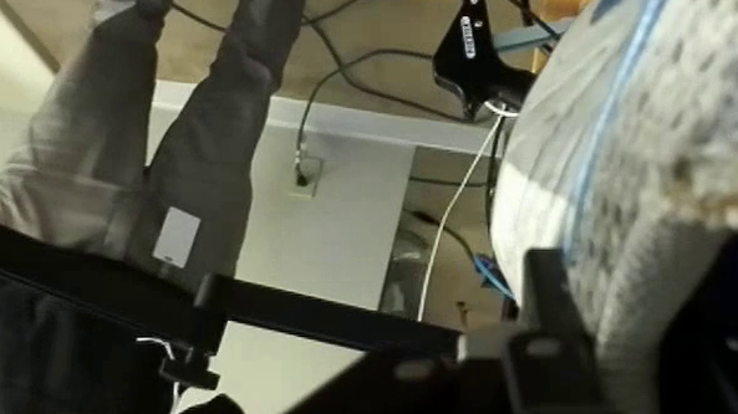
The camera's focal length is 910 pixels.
Q: Which sits closer to the camera, the spot at pixel (x=271, y=240) or the spot at pixel (x=19, y=343), in this frame? Tell me briefly.
A: the spot at pixel (x=19, y=343)
Q: what is distance of the person at (x=34, y=392) to the camera
Report lengths in m. Tell me briefly.
A: Somewhere near 1.32 metres.
Q: How far does the spot at pixel (x=299, y=92) lie from the point of view of this shot (m)? Answer in a sentence.
A: Its depth is about 2.57 metres.
Q: closest to cam between the spot at pixel (x=395, y=3) and the spot at pixel (x=682, y=182)? Answer in a sentence.
A: It looks like the spot at pixel (x=682, y=182) is nearer.
Q: With the spot at pixel (x=84, y=178) as zero, what's the depth of the spot at pixel (x=396, y=220) (m)? Tell me briefly.
A: Something like 1.22 metres.
Q: distance from the person at (x=34, y=392) to the spot at pixel (x=84, y=178) (m)? Tell me briefly.
A: Straight line: 0.33 metres.
Q: The spot at pixel (x=299, y=92) to the spot at pixel (x=19, y=343), how far (m)? Answer in a sentence.
A: It's about 1.37 metres.
